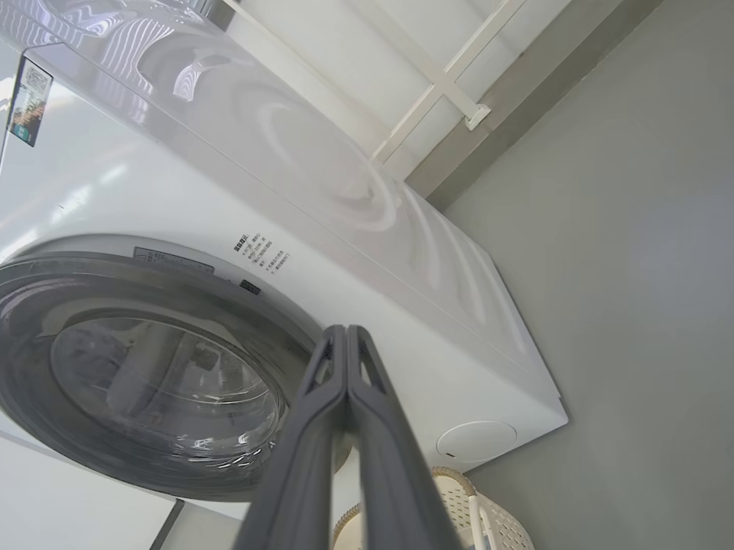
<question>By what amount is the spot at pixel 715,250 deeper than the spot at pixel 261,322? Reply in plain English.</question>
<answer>The spot at pixel 715,250 is 15.9 cm farther back.</answer>
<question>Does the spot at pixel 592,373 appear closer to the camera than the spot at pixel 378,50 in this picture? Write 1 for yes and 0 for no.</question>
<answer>1</answer>
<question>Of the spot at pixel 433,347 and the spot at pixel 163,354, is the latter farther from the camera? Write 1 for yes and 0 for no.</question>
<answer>1</answer>
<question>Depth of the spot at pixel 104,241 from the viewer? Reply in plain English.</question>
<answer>Maybe 31.9 cm.</answer>
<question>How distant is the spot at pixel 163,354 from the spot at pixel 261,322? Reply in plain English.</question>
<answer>The distance is about 24.8 cm.</answer>
